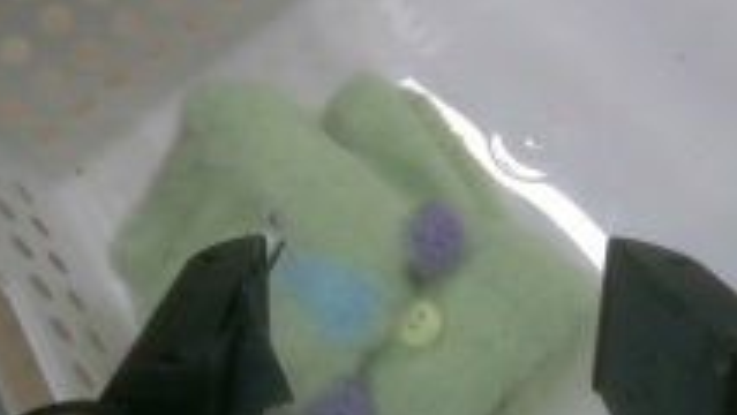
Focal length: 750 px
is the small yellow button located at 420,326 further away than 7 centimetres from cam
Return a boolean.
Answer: true
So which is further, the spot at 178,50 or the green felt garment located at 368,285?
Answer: the spot at 178,50
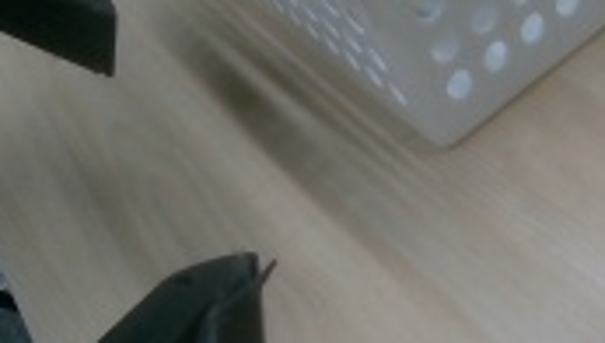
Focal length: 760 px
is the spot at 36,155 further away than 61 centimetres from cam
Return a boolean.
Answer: false
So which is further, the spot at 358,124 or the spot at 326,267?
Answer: the spot at 358,124
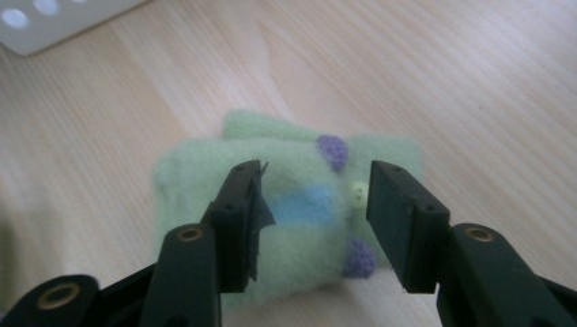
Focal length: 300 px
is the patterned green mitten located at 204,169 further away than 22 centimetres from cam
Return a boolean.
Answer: false
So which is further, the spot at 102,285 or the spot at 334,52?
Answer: the spot at 334,52
